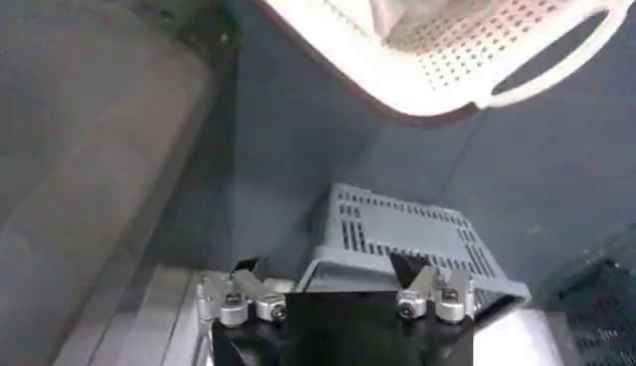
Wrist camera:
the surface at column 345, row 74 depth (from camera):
29.2 cm
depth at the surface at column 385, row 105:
31.3 cm
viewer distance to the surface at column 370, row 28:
36.0 cm
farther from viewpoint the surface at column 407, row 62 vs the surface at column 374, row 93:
the surface at column 407, row 62
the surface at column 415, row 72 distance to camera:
35.9 cm
